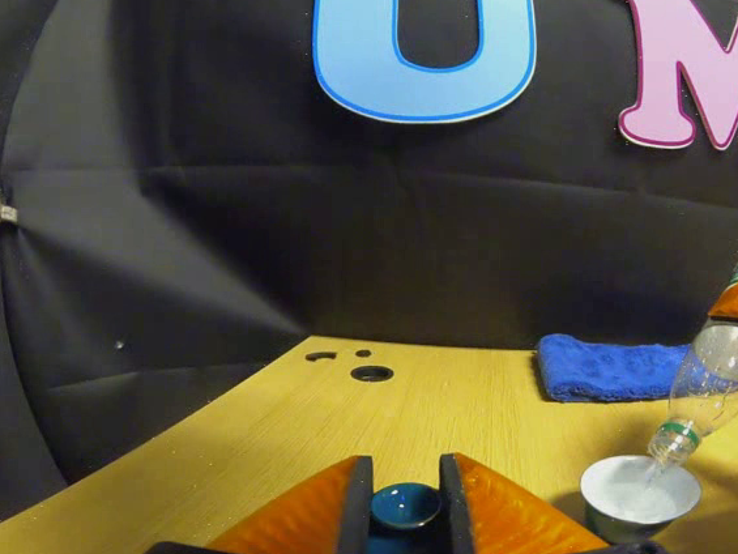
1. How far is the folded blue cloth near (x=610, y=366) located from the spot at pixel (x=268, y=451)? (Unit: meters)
My estimate is 0.425 m.
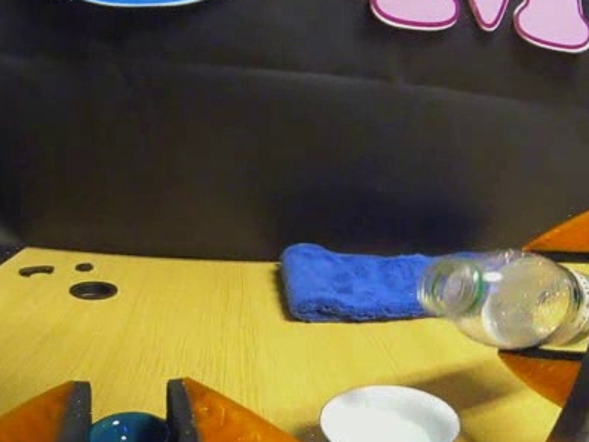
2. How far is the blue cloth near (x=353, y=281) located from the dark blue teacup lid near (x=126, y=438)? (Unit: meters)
My estimate is 0.449 m.
